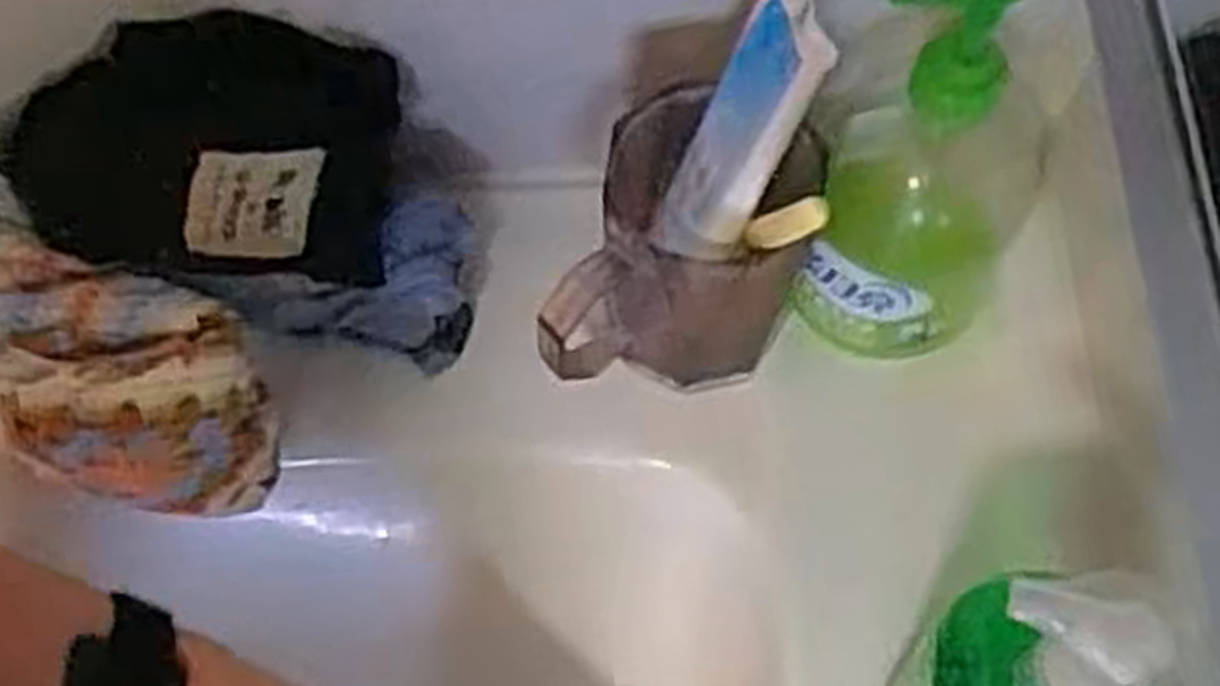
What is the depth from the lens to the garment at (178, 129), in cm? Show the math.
Opposite edges: (0, 147), (397, 147)
Actual size parallel to the image plane ≈ 15.4 cm
Size in pixels = 397 - 0 = 397 px
Focal length ≈ 1420 px
Distance = focal length × actual size / size in pixels = 1420 × 15.4 / 397 = 55.1 cm
